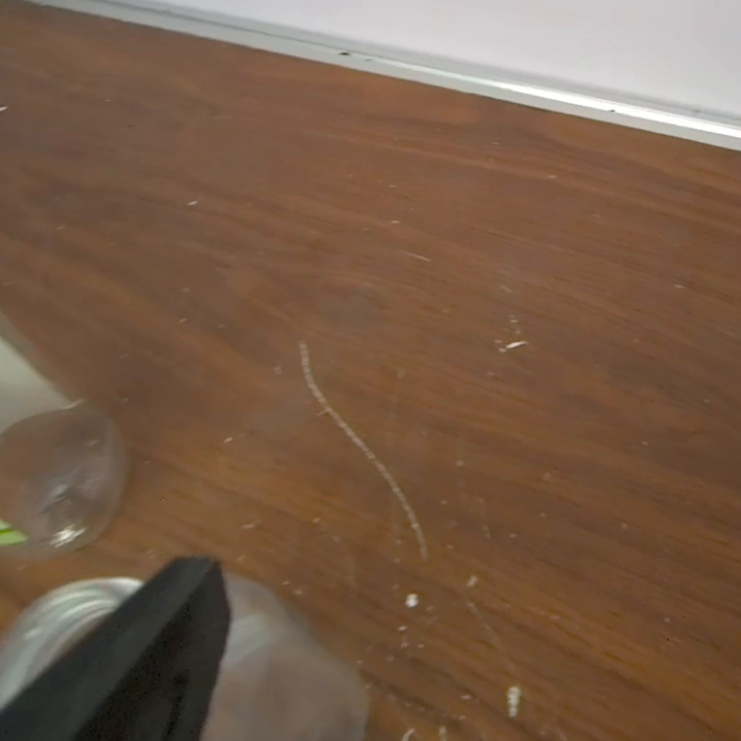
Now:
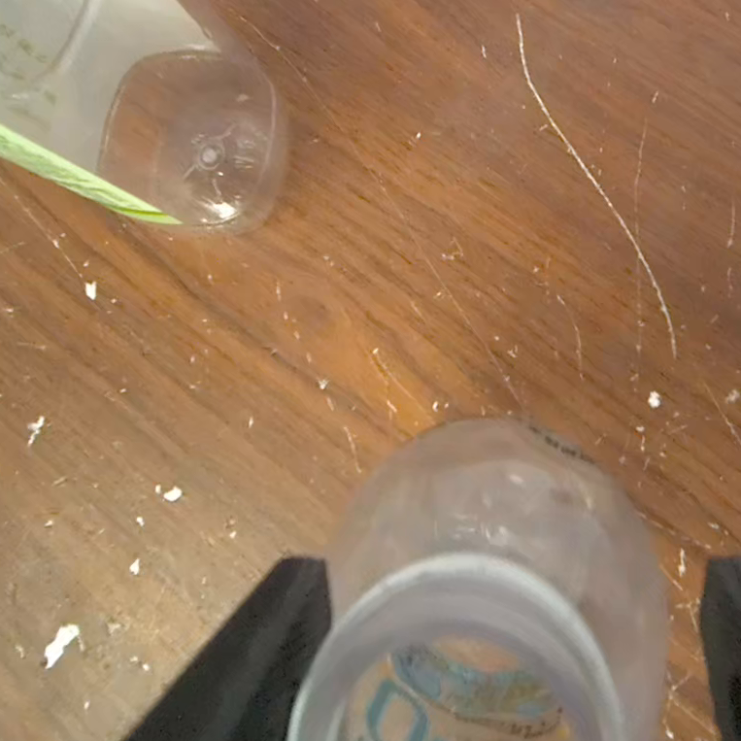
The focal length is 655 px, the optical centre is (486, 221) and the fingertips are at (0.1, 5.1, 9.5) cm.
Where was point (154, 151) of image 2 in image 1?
[16, 497]
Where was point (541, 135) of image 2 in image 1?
[319, 418]
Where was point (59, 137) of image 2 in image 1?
out of view
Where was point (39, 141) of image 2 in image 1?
out of view
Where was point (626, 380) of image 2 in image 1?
[389, 590]
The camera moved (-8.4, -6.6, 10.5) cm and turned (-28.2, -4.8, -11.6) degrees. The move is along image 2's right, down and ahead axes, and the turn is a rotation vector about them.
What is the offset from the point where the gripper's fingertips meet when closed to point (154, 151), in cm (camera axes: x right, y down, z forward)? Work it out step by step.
Same point in image 1: (16, 497)
Lens distortion: small, but non-square pixels can throw off triangulation
Depth by eye ≈ 19.2 cm
Right of the camera ≈ -9.8 cm
Down from the camera ≈ -1.9 cm
From the fingertips = (right, down, depth) - fingertips = (-9.8, -1.9, 19.2) - (0.1, 5.1, 9.5) = (-9.9, -7.0, 9.7) cm
Between the fingers? no
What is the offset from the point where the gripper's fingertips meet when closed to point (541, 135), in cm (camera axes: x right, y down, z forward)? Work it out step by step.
Same point in image 1: (319, 418)
Lens distortion: small
With the camera's turn undone = (319, 418) rotated by (28.2, 4.8, 11.6) degrees = (376, 58)
Shift in x = 376 - 541 = -165 px
Pixels from centre = 376 - 486 = -110 px
Depth = (focal length * move right - pixels from centre * move ahead) / shift = (655 * (-8.4) - (-110) * 10.5) / (-165) = (-5502 - (-1155)) / (-165) = -4347 / (-165) = 26.3 cm
Right of the camera ≈ 2.2 cm
Down from the camera ≈ -3.2 cm
From the fingertips = (right, down, depth) - fingertips = (2.2, -3.2, 26.3) - (0.1, 5.1, 9.5) = (2.1, -8.3, 16.8) cm
Between the fingers? no
